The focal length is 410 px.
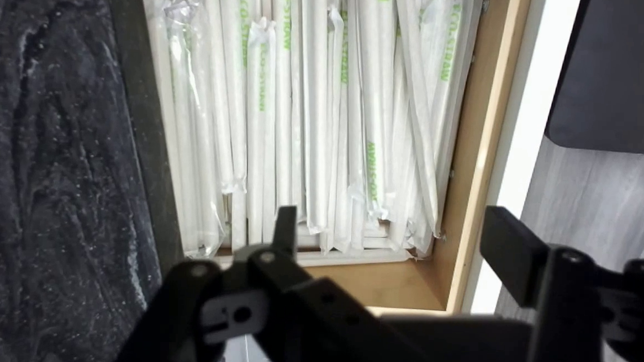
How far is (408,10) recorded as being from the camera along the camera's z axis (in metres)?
0.285

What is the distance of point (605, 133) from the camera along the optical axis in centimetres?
35.6

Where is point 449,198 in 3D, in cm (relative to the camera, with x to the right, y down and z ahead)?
(11.1, 1.6, 35.6)

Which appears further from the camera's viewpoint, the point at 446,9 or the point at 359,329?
the point at 446,9

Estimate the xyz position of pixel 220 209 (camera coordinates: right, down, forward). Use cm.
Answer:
(-9.5, 2.7, 37.7)

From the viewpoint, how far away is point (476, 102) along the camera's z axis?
0.983 ft

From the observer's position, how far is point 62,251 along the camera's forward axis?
0.891 feet

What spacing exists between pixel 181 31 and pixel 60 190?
0.457ft

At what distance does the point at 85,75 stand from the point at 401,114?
22.0 cm

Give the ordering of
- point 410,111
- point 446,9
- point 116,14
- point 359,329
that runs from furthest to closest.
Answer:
1. point 410,111
2. point 446,9
3. point 116,14
4. point 359,329

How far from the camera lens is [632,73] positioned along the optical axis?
335 mm

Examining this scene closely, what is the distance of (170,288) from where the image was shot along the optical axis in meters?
0.103

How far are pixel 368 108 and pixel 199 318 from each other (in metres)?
0.257

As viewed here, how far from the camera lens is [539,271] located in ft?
0.416

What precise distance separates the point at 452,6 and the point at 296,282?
0.261m

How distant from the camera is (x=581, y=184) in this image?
1329mm

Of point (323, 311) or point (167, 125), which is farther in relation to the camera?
point (167, 125)

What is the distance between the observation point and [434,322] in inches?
3.75

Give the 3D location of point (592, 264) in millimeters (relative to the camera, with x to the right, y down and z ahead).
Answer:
(77, 24, 118)

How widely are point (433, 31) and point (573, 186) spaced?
1279 mm

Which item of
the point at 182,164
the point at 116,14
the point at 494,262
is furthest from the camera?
the point at 182,164

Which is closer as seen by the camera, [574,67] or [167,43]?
[167,43]

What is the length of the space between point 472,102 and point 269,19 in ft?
0.549
